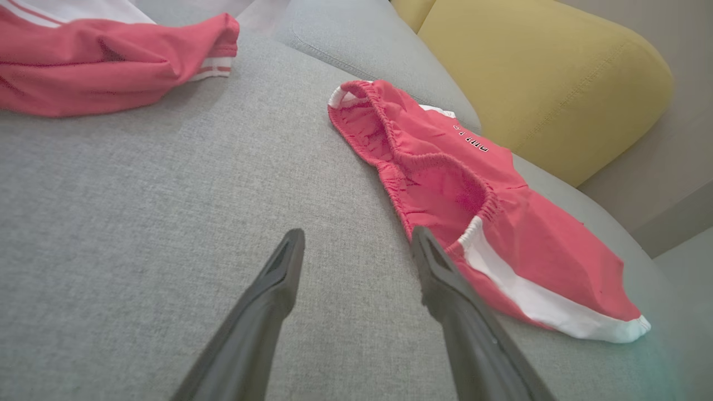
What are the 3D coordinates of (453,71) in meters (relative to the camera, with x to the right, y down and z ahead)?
(0.363, -0.522, 1.002)

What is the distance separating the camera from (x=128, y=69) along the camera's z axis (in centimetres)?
14.5

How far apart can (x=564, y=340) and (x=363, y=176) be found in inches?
8.34

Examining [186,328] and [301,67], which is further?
[301,67]

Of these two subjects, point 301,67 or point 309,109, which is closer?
point 309,109

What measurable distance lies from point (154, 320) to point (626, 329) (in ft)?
1.193

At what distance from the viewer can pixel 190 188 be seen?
5.91 inches

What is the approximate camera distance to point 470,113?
0.707 meters

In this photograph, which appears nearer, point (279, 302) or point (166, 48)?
point (279, 302)

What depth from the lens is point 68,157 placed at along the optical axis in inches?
5.14

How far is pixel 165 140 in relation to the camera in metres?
0.161

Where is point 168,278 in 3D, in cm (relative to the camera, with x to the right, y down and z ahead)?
(-8.5, 3.0, 12.2)

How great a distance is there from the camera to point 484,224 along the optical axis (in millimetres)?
174

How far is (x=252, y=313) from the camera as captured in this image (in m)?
0.068

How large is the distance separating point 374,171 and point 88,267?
0.607 feet

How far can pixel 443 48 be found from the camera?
1.122 meters

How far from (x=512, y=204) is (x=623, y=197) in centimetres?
78.4

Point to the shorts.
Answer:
(473, 206)
